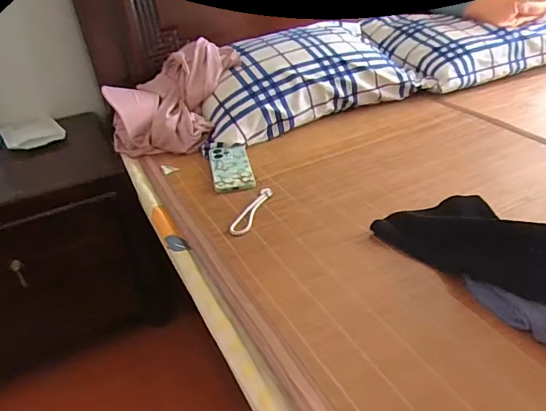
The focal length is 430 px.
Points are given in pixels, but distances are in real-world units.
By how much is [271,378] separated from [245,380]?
32 millimetres

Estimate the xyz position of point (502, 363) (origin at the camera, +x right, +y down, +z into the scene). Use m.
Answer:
(0.249, 0.172, 0.469)

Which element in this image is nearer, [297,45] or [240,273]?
[240,273]

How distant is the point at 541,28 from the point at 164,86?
3.420 feet

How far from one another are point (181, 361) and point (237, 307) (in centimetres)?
72.3

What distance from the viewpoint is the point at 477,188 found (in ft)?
2.508

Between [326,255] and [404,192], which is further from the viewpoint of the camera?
[404,192]

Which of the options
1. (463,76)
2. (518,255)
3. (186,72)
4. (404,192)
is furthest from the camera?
(463,76)

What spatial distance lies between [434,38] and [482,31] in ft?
0.443

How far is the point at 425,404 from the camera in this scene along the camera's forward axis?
1.428 feet

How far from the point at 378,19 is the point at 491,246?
93.9cm

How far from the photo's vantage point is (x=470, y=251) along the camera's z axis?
0.638 m

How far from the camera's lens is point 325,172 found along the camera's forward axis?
0.820 m

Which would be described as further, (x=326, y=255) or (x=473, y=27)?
(x=473, y=27)

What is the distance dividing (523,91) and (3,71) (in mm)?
1344

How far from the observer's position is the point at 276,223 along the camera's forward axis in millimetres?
713

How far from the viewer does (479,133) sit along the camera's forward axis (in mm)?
919

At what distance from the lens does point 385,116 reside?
103.2 cm

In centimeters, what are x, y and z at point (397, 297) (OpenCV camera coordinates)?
(16.2, 12.0, 56.1)

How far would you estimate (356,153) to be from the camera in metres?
0.880

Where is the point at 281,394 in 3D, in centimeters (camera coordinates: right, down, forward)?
(0.9, 20.1, 45.8)

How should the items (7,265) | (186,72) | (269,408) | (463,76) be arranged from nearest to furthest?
(269,408) < (7,265) < (186,72) < (463,76)

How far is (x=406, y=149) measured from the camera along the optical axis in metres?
0.878
